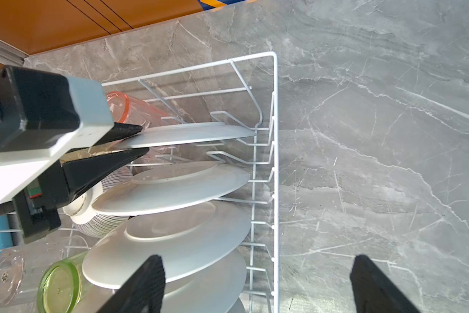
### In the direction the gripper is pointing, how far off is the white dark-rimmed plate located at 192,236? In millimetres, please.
107 millimetres

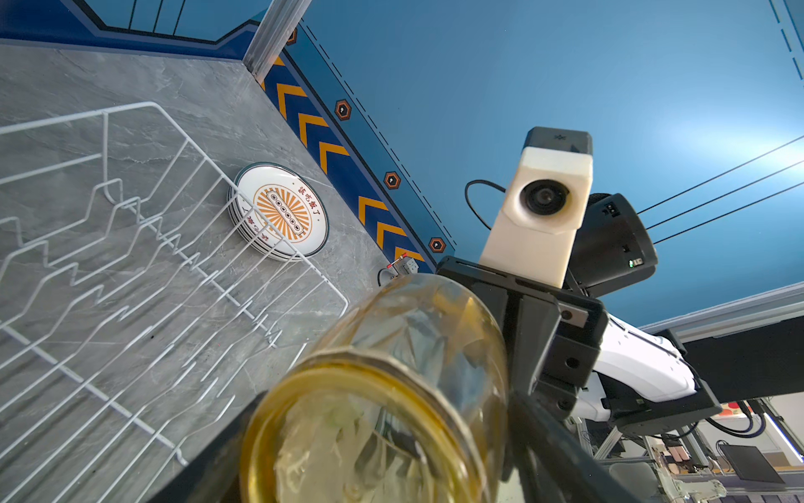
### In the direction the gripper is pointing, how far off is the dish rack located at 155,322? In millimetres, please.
202 millimetres

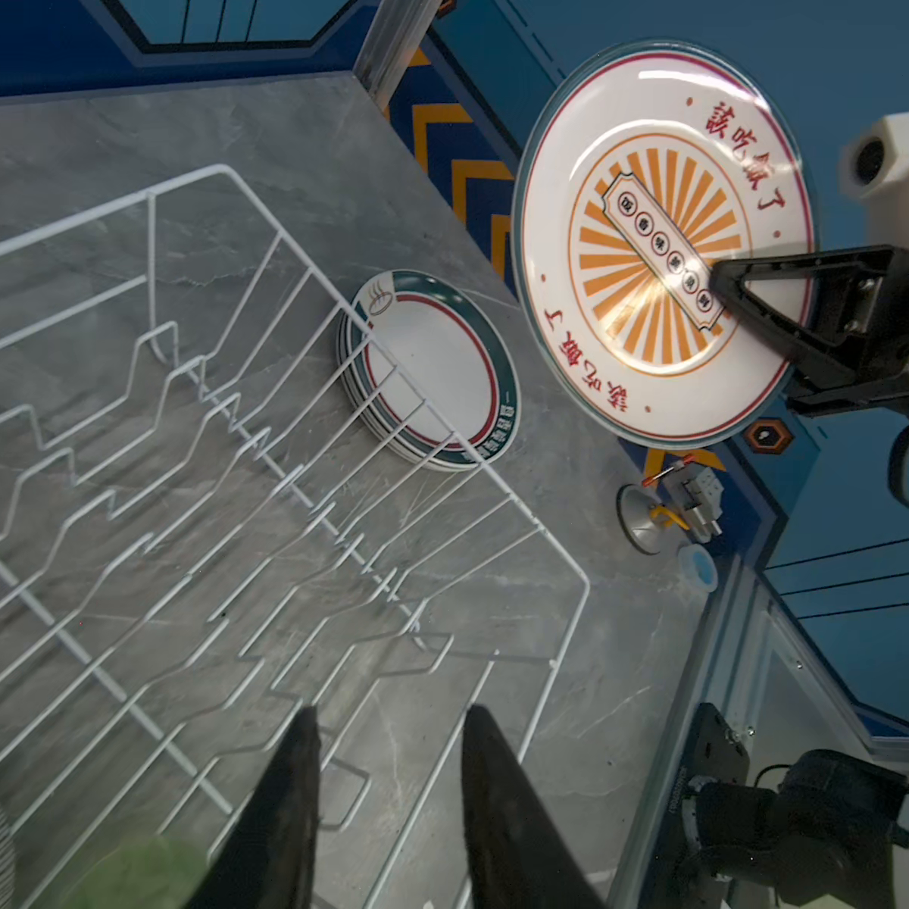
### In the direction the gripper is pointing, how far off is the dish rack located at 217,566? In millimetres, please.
198 millimetres

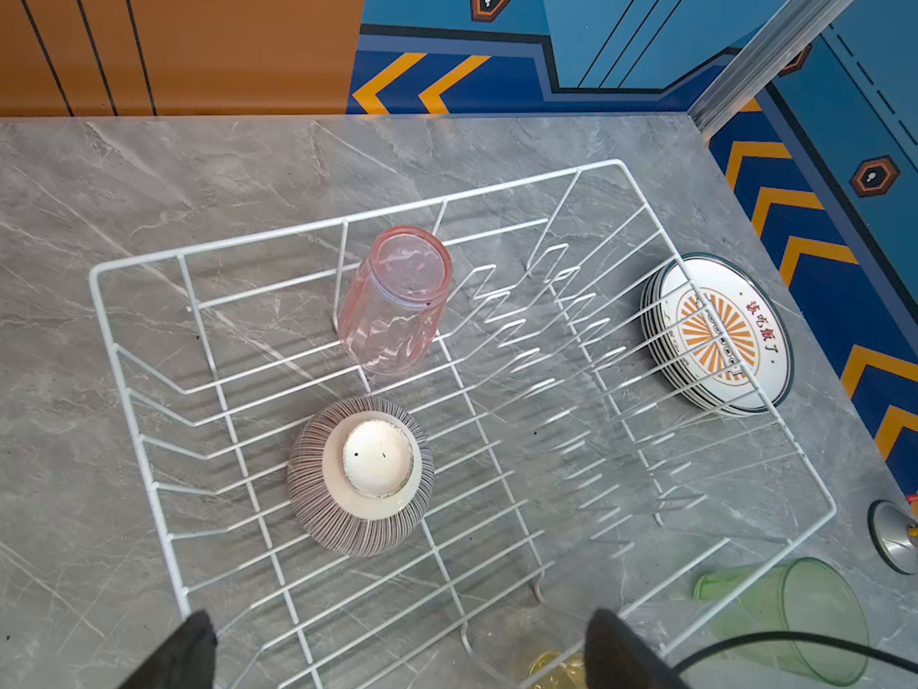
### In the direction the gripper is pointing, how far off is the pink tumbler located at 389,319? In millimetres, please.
249 millimetres

